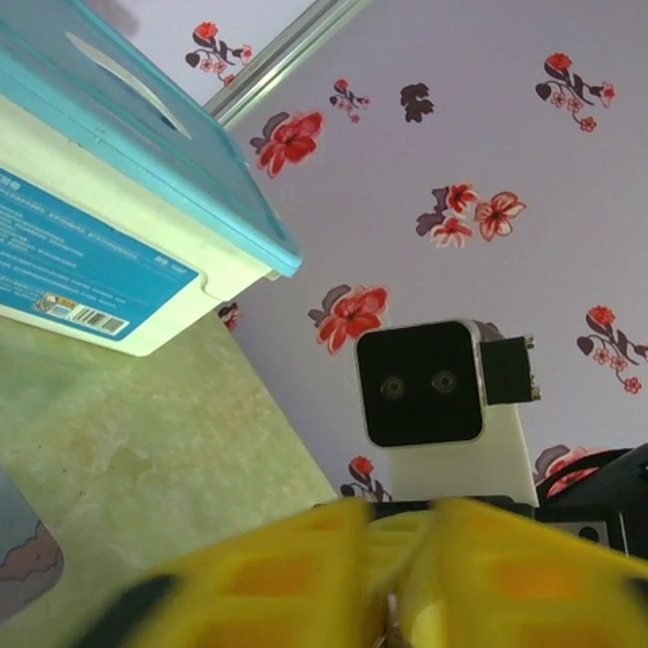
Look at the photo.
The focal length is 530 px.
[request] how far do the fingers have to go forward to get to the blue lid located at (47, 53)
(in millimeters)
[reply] Approx. 269 mm.
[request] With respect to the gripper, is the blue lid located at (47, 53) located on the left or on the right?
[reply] Left.
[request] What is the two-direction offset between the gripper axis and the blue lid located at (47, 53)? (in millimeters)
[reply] 207 mm to the left / 61 mm up.
